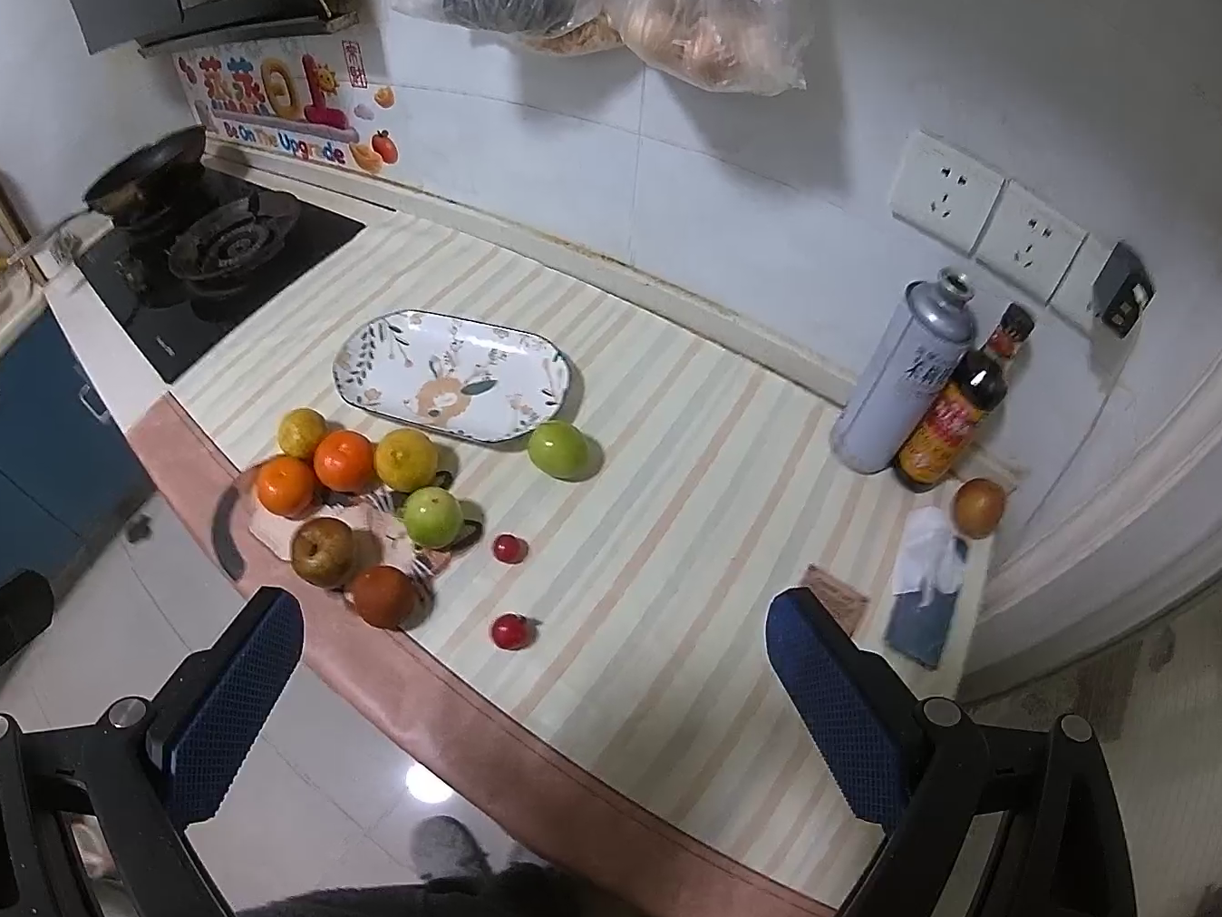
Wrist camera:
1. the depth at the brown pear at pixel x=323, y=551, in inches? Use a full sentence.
Seen from the camera, the brown pear at pixel x=323, y=551 lies at a depth of 18.2in.
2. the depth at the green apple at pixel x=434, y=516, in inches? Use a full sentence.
Seen from the camera, the green apple at pixel x=434, y=516 lies at a depth of 19.1in.
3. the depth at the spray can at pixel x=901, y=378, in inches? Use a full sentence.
Seen from the camera, the spray can at pixel x=901, y=378 lies at a depth of 16.8in.
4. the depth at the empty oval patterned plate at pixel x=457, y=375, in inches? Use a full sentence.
Seen from the camera, the empty oval patterned plate at pixel x=457, y=375 lies at a depth of 24.8in.
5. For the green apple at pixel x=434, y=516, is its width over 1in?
yes
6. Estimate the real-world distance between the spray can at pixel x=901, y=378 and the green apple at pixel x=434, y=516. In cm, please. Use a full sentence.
The estimated distance from the green apple at pixel x=434, y=516 to the spray can at pixel x=901, y=378 is 44.0cm.
